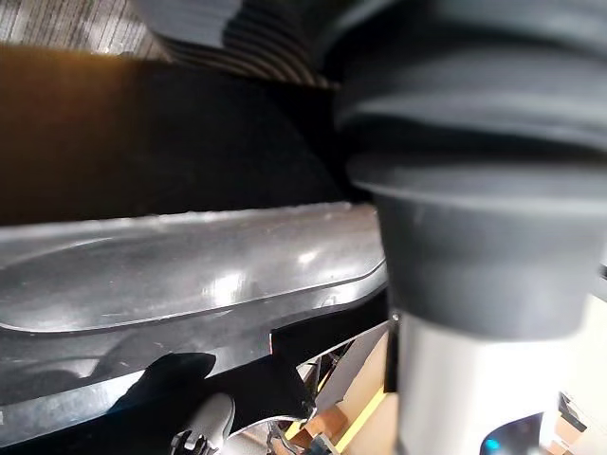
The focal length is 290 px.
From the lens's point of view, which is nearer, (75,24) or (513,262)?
(513,262)

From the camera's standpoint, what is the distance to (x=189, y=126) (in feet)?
0.265

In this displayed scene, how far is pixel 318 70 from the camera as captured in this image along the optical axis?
6.4 cm

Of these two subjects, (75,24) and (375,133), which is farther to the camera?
(75,24)

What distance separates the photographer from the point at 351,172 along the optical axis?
0.069 metres

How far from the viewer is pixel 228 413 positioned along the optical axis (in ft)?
0.409

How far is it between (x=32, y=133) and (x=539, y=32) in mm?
100

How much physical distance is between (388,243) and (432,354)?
3.0 cm

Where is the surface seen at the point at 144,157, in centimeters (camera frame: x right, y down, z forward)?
(-4.1, -1.9, 6.9)

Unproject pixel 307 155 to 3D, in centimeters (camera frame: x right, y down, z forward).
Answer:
(-0.1, -2.4, 8.5)

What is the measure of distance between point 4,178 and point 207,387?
19.5 cm

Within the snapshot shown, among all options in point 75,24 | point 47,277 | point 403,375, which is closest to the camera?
point 403,375

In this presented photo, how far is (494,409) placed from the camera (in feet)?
0.227

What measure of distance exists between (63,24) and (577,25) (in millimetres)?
743

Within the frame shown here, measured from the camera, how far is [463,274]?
0.203ft

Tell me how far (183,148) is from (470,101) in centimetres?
6.7

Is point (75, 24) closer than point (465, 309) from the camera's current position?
No

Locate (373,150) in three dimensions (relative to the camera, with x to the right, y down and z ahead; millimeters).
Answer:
(13, -19, 64)

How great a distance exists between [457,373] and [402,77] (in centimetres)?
6.7

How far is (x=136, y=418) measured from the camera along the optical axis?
176 mm

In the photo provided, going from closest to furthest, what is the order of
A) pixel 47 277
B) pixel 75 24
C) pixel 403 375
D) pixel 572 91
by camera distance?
pixel 572 91 → pixel 403 375 → pixel 47 277 → pixel 75 24

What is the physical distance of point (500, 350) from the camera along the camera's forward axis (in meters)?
0.065

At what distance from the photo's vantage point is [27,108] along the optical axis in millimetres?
66
